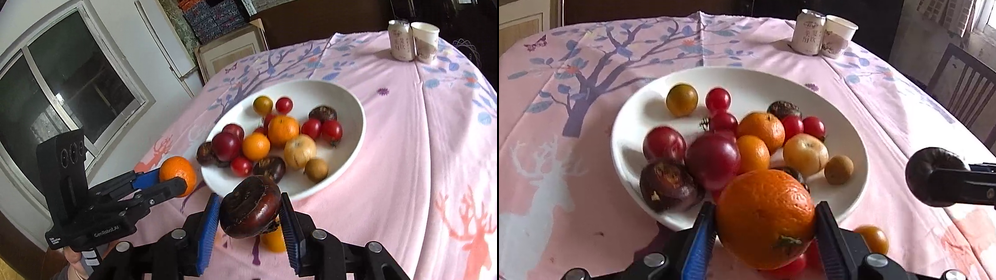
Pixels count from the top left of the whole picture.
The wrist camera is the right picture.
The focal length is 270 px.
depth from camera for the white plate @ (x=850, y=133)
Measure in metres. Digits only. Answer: 0.298
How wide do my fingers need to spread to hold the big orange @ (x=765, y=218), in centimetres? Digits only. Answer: 4.2
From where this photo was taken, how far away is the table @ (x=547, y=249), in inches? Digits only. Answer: 6.0
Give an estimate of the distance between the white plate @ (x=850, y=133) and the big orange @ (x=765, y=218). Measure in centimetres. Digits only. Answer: 22.3
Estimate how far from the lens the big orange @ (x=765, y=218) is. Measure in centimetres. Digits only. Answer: 10.1
